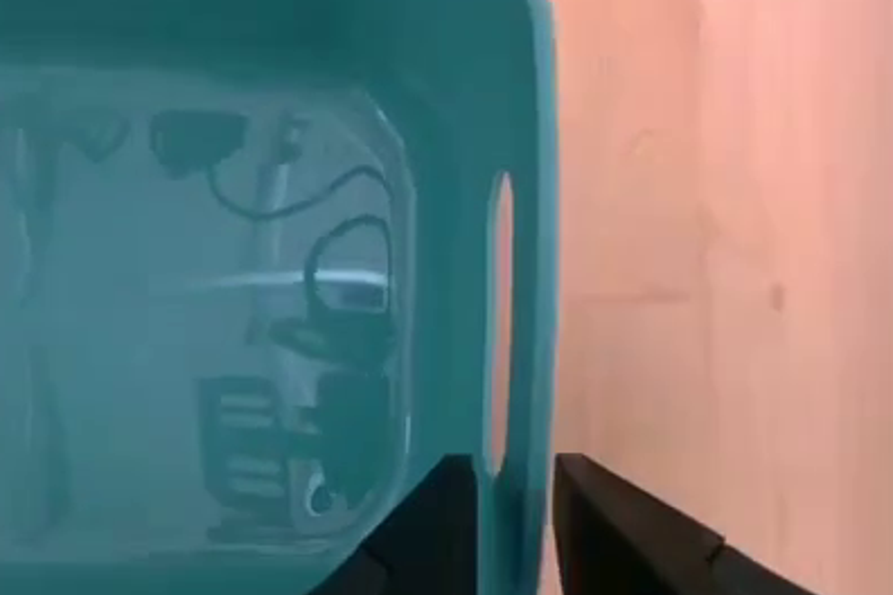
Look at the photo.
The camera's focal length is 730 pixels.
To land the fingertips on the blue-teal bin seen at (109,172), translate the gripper 0.088 m left, 0.037 m up and 0.077 m forward.
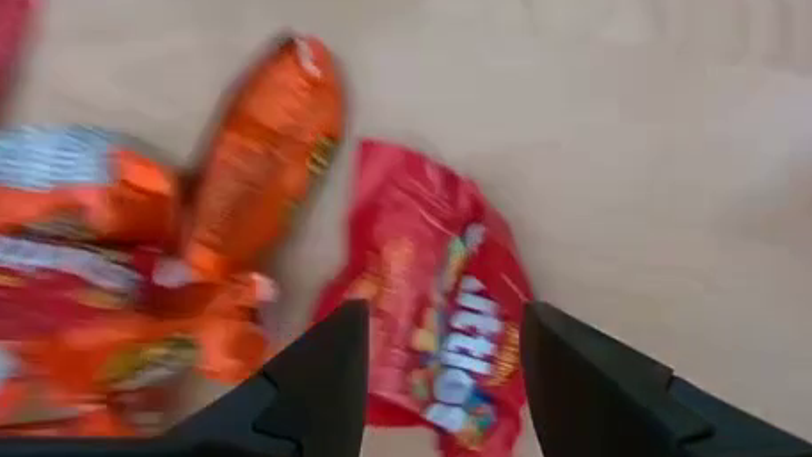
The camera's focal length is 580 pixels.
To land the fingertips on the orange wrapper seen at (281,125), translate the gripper 0.041 m left, 0.024 m up and 0.060 m forward.
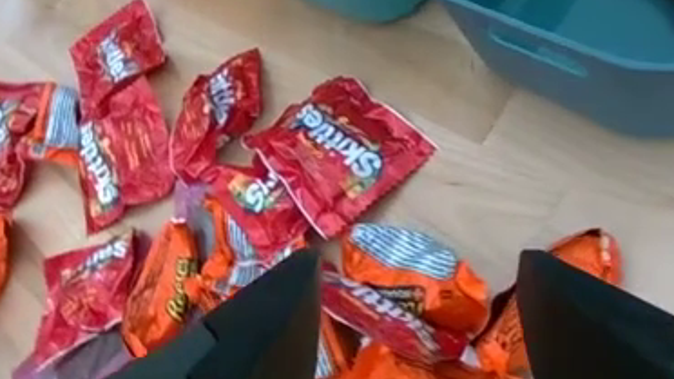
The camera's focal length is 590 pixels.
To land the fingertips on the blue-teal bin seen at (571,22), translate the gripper 0.090 m right, 0.020 m up and 0.200 m forward.
